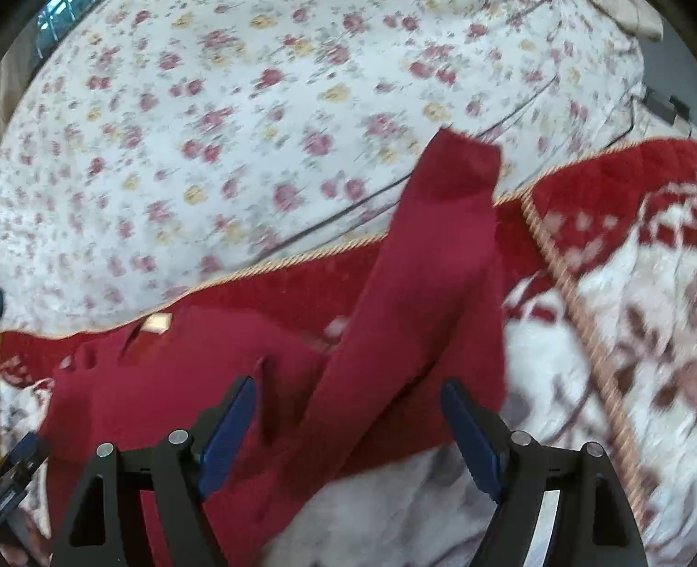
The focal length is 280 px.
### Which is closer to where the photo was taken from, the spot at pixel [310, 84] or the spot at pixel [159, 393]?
the spot at pixel [159, 393]

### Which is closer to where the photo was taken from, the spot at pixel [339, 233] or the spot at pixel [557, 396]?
the spot at pixel [557, 396]

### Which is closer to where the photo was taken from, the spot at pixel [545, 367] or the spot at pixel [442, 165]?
the spot at pixel [545, 367]

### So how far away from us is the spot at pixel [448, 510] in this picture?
105 mm

